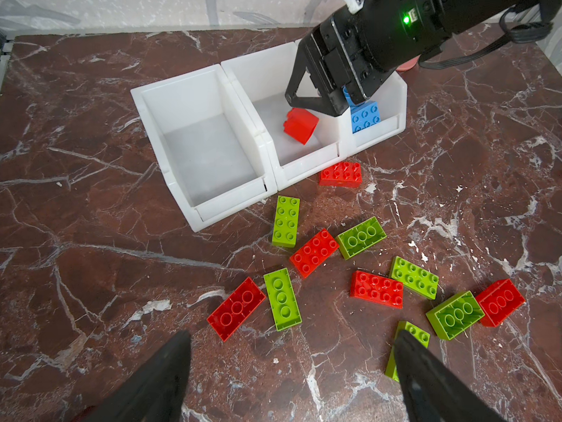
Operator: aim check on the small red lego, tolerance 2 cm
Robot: no
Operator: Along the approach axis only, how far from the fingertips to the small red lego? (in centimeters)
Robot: 31.3
